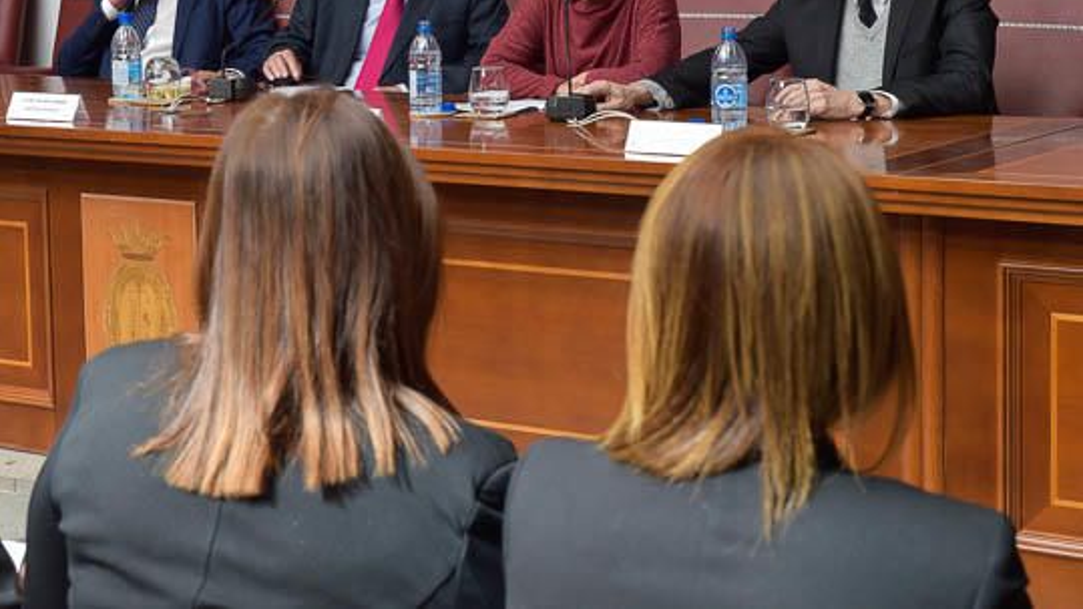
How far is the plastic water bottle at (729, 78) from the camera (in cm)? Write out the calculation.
Edges: (729, 27), (729, 130)
Physical size ≈ 18.8 cm
Size in the image = 130 − 27 = 103 px
Focal length ≈ 1870 px
Depth = focal length × physical size / size in the image = 1870 × 18.8 / 103 = 341.3 cm
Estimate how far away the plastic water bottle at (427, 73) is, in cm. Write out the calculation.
Edges: (425, 19), (425, 115)
Physical size ≈ 19.1 cm
Size in the image = 115 − 19 = 96 px
Depth = focal length × physical size / size in the image = 1870 × 19.1 / 96 = 372.1 cm
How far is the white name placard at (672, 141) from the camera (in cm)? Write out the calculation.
Edges: (627, 129), (721, 133)
Physical size ≈ 15.1 cm
Size in the image = √((721 − 627)² + (133 − 129)²) = 94 px
Depth = focal length × physical size / size in the image = 1870 × 15.1 / 94 = 300.4 cm
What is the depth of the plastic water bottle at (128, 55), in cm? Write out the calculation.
Edges: (126, 10), (126, 99)
Physical size ≈ 19.1 cm
Size in the image = 99 − 10 = 89 px
Depth = focal length × physical size / size in the image = 1870 × 19.1 / 89 = 401.3 cm
